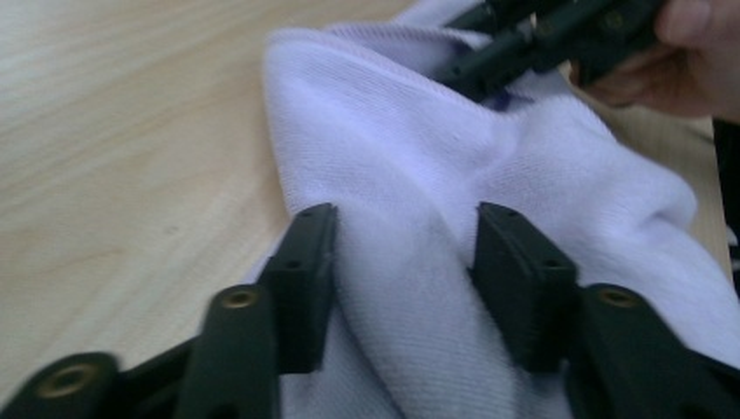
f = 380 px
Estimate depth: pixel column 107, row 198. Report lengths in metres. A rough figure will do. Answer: 0.12 m.
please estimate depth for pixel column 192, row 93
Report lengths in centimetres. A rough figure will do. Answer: 15 cm.
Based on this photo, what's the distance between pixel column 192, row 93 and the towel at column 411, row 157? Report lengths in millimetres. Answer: 96 mm.
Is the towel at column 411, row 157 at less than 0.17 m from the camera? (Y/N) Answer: Y.
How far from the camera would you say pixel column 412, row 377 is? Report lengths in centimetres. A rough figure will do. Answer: 8 cm.
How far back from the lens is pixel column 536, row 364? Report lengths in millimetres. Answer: 75 mm.
